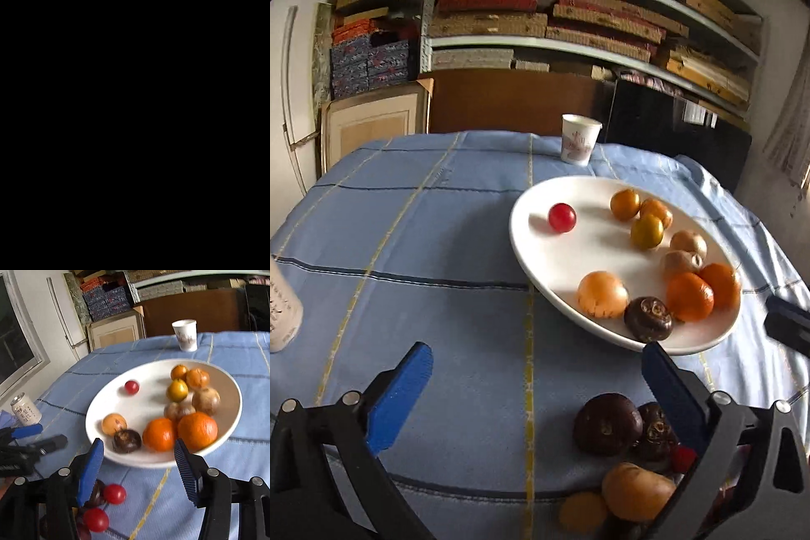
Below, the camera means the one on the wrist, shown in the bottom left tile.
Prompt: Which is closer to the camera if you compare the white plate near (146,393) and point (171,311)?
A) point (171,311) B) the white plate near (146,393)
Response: B

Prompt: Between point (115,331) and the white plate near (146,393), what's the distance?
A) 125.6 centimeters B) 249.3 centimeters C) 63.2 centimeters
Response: A

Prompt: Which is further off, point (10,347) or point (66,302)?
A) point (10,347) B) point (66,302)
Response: B

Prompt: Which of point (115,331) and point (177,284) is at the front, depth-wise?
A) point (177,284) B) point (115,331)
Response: A

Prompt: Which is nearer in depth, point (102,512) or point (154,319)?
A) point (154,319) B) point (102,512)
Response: B

